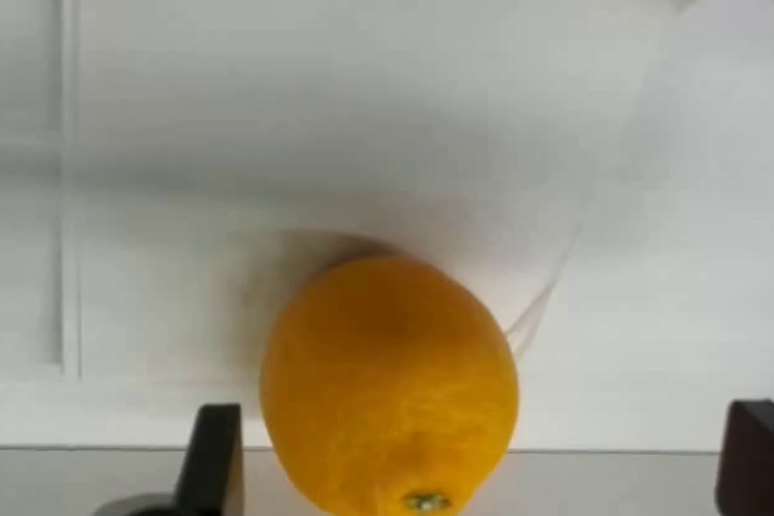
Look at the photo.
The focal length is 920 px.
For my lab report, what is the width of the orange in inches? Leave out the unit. 2.3
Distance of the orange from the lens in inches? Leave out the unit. 7.5
